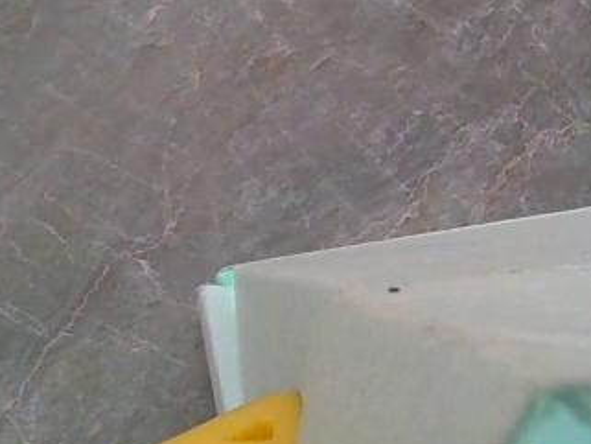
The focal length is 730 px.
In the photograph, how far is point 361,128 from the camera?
22.9 centimetres

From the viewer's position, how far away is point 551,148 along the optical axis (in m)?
0.238

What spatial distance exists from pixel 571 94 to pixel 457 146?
4.9cm

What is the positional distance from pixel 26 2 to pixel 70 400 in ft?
0.403

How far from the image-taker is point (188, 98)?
0.223 m

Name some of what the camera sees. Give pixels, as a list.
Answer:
- paper box (586, 328)

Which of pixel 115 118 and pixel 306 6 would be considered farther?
pixel 306 6

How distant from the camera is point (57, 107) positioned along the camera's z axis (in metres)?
0.216

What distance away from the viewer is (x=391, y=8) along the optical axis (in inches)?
9.66

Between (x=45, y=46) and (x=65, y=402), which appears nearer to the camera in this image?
(x=65, y=402)

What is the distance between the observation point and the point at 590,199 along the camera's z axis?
0.234 metres

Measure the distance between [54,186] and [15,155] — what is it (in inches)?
0.59

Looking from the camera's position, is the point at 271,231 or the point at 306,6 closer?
the point at 271,231

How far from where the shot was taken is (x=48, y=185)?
0.209 meters

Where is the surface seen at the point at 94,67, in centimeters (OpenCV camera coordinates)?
(-6.2, -4.8, 22.2)

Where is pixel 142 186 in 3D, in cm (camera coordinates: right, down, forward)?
(-4.5, -1.1, 21.3)

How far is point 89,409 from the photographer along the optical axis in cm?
19.3

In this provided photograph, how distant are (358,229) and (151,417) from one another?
78 millimetres
